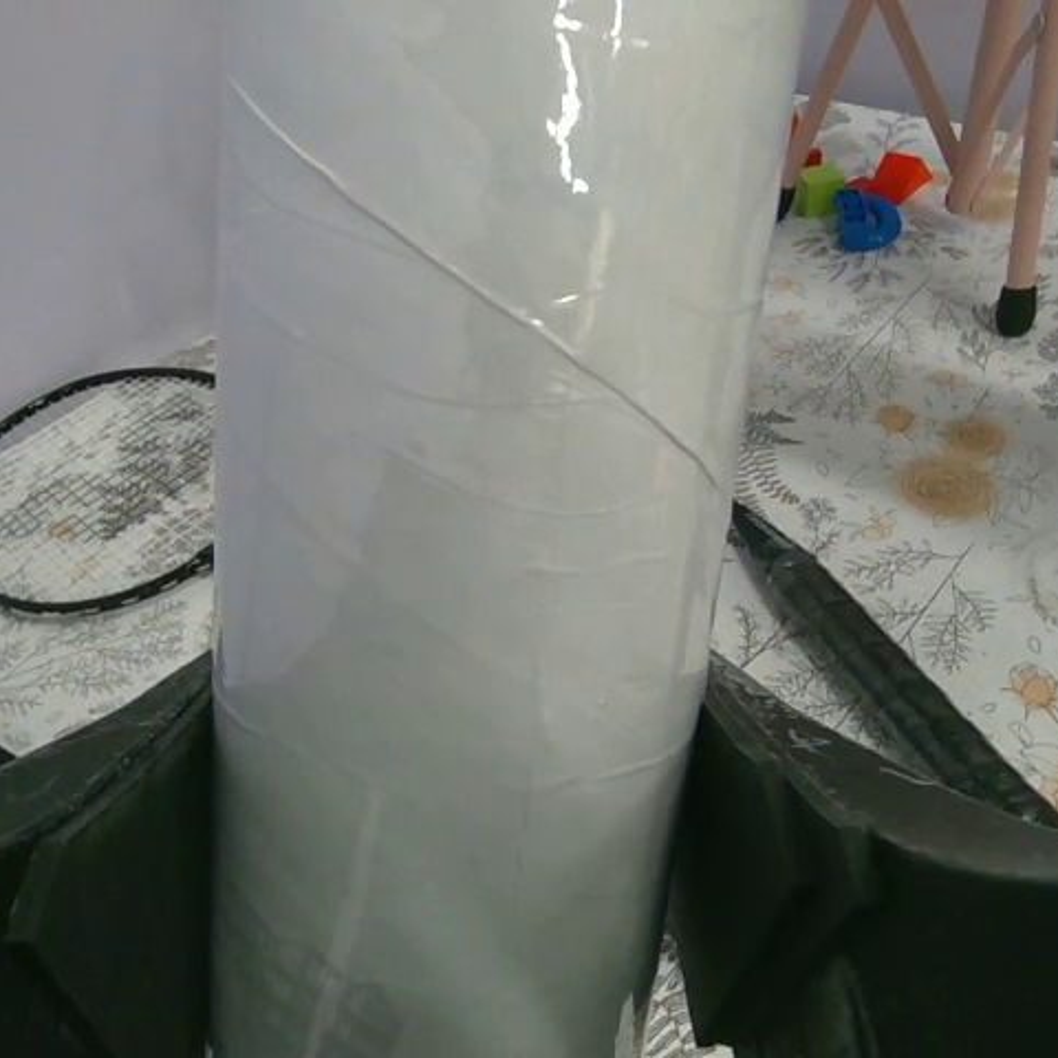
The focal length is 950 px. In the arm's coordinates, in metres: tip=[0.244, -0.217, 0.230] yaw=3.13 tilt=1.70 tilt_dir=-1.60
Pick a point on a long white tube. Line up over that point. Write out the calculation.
Long white tube: pixel (503, 155)
Spot straight below the gripper: below the image
Error right in the image ~ 0.018 m
Error up in the image ~ -0.019 m, after correcting for the viewing angle (in raw pixels, the point is above the landing spot)
Image right, in the arm's axes = (cos(yaw), sin(yaw)) = (cos(3.13), sin(3.13)) = (-1.000, 0.012)
Image up, in the arm's axes = (-sin(yaw), cos(yaw)) = (-0.012, -1.000)
Move = error right * image right + error up * image up = 0.018 * (-1.000, 0.012) + (-0.019) * (-0.012, -1.000) = (-0.018, 0.019) m
New position = tip + move = (0.244, -0.217) + (-0.018, 0.019) = (0.226, -0.198) m
Distance to move = sqrt((-0.018)**2 + 0.019**2) = 0.026 m
Lined up already (within 0.02 m)? 0.026 >= 0.02, so no
